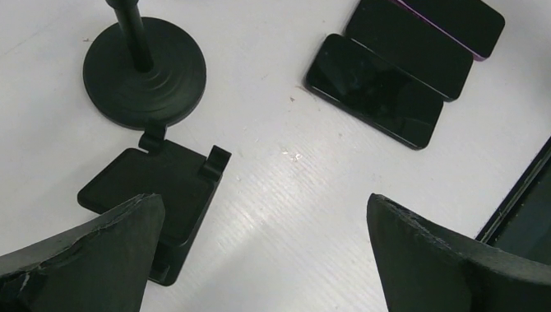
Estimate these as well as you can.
In terms of depth, which comes first from the camera: the surface at [409, 247] or the surface at [238, 0]?
1) the surface at [238, 0] 2) the surface at [409, 247]
-> 2
In terms of depth, which comes first from the camera: the surface at [480, 104] or the surface at [56, 113]?
1) the surface at [56, 113] 2) the surface at [480, 104]
-> 1
How far back from the lens is the surface at [344, 186]?
1) 0.607 m 2) 1.039 m 3) 1.777 m 4) 0.355 m
-> 4
For the log: distance between the surface at [352, 203] and the surface at [238, 76]?
1) 0.265 m 2) 0.170 m
-> 2
Is distance camera to the surface at [238, 76] smaller than 0.6 m?
1) Yes 2) No
-> 1
Estimate the true distance between the surface at [344, 186] and the surface at [409, 247].
1) 0.415 m 2) 0.250 m
-> 2
Can you tell how far the surface at [352, 203] is from the camera?
1) 0.247 m 2) 0.352 m
-> 2
